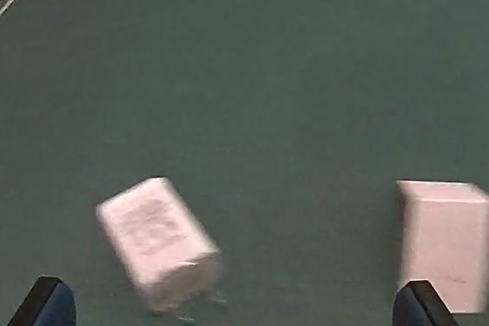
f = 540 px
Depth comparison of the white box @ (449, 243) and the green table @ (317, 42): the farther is the green table.
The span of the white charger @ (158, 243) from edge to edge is 3.1 centimeters.
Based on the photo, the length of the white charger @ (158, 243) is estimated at 4.8 centimeters.
